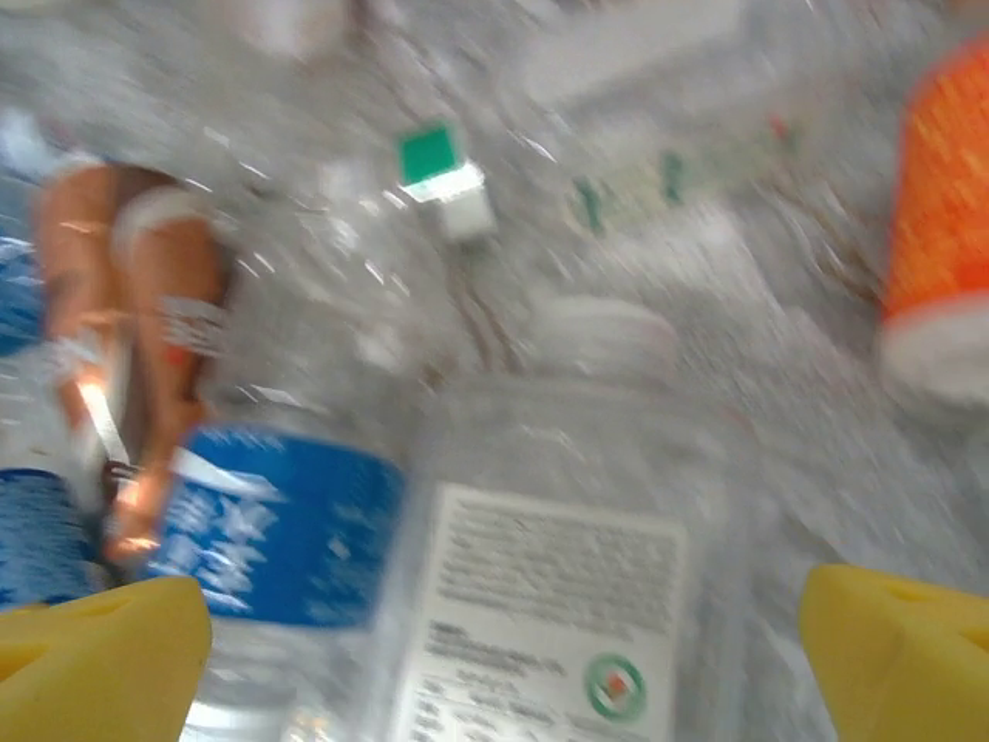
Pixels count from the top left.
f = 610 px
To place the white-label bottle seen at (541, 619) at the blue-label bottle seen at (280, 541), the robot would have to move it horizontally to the left in the image.
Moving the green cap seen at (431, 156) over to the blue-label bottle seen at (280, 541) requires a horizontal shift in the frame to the left.
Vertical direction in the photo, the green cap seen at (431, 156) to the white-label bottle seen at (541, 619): down.
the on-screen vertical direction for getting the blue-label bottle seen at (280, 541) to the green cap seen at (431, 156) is up
